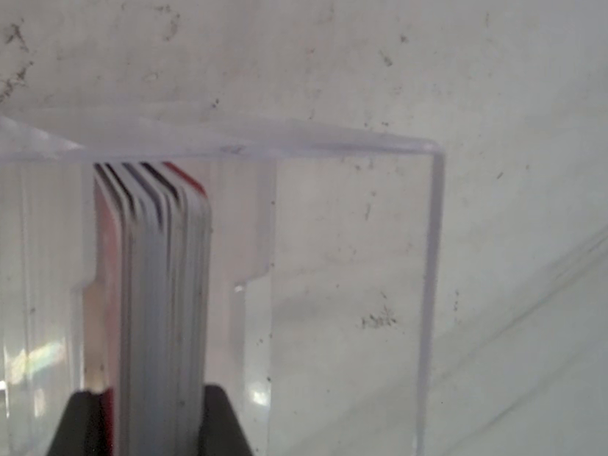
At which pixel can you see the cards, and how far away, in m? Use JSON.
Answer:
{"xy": [161, 254], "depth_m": 0.072}

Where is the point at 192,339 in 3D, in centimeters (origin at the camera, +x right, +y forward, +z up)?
(-1.7, 7.8, -1.6)

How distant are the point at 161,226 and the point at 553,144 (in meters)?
0.187

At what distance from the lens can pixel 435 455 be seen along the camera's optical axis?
0.762 feet

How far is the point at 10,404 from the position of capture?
0.138 metres

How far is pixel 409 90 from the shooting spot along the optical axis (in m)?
0.181

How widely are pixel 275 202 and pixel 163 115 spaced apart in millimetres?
46

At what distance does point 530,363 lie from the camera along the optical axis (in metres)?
0.245

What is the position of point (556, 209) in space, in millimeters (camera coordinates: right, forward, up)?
(90, 230, 9)

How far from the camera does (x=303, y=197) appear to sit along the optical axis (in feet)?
0.561

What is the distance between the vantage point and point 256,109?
15.4 centimetres

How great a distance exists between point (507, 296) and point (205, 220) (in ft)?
0.584

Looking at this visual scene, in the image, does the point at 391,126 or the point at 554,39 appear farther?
the point at 554,39

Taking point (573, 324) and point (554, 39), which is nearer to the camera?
point (554, 39)

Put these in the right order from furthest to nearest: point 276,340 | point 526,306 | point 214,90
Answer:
point 526,306 > point 276,340 > point 214,90

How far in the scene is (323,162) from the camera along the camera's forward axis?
0.562ft

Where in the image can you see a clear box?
[420,314]

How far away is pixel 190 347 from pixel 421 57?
13.6 centimetres

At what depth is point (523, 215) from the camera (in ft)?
0.729
